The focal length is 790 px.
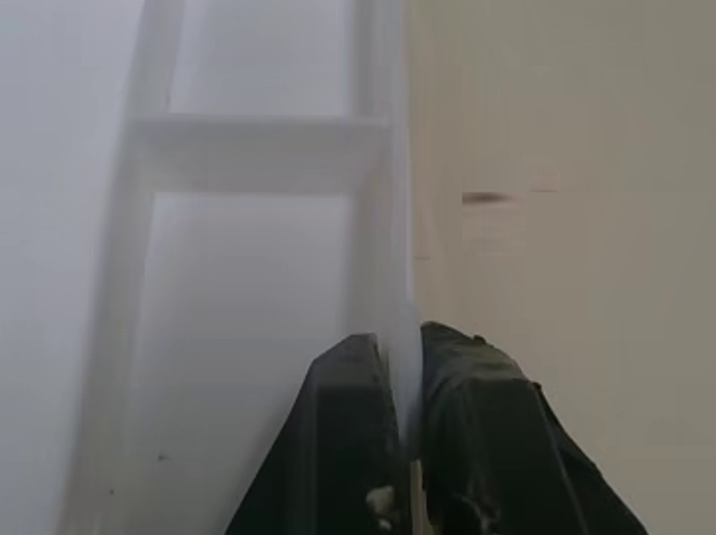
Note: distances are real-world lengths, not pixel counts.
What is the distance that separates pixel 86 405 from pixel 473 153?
67mm

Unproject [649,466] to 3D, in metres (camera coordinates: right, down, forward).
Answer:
(0.037, 0.025, 0.099)

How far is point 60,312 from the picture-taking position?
0.356 ft

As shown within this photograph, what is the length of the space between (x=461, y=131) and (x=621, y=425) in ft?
0.163

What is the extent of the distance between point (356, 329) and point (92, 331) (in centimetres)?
3.7

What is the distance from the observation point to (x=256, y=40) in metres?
0.136

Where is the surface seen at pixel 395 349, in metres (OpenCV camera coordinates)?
(0.005, 0.011, 0.105)

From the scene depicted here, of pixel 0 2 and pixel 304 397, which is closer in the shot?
pixel 304 397

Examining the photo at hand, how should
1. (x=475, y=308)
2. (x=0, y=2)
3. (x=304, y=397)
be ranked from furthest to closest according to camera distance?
1. (x=0, y=2)
2. (x=475, y=308)
3. (x=304, y=397)

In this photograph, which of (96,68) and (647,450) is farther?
(96,68)

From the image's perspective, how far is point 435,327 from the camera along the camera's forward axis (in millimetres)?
111

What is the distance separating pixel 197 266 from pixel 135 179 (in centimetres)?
1.7

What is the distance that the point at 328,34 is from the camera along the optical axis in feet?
0.451

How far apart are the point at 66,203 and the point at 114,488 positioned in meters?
0.045

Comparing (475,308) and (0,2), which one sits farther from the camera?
(0,2)

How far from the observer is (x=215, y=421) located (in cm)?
10.2

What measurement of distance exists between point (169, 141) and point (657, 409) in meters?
0.080

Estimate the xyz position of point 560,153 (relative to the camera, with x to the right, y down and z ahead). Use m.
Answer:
(0.032, -0.018, 0.127)

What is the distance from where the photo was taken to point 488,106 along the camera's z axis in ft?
0.413

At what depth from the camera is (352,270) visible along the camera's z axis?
0.388 feet

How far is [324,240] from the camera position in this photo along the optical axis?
0.120 meters

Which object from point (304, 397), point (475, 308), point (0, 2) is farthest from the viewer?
point (0, 2)

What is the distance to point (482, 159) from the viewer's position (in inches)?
4.78
